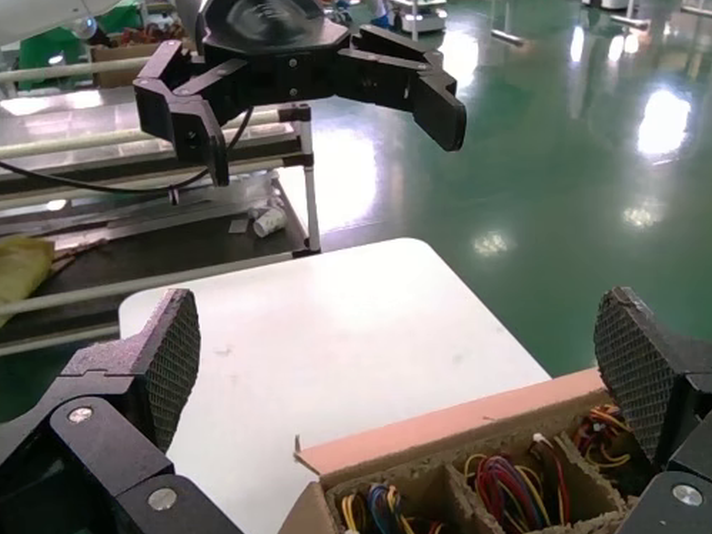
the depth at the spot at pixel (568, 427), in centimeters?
~48.0 centimetres
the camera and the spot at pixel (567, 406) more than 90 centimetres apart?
no
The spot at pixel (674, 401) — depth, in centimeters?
~11.3 centimetres
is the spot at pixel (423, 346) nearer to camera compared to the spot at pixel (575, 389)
no
